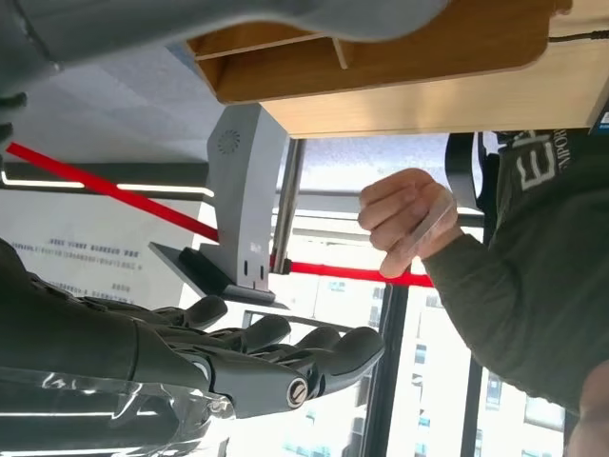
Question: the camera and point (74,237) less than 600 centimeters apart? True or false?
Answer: True

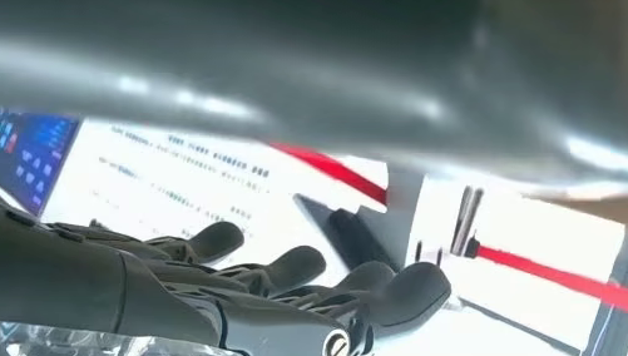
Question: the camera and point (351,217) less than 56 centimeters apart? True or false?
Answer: False

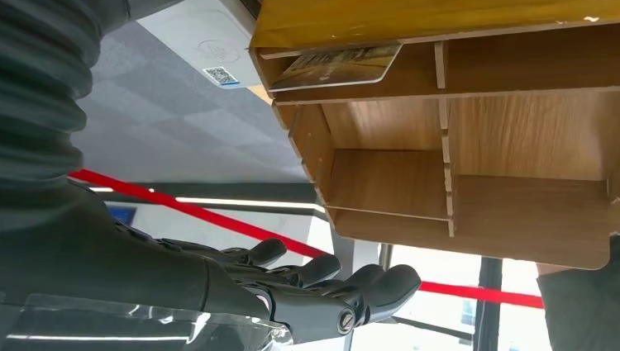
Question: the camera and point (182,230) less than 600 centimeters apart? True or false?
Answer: True

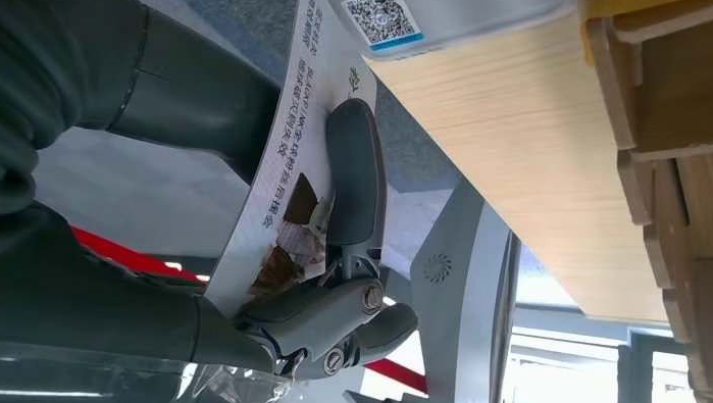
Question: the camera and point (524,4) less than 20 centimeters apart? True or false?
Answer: True

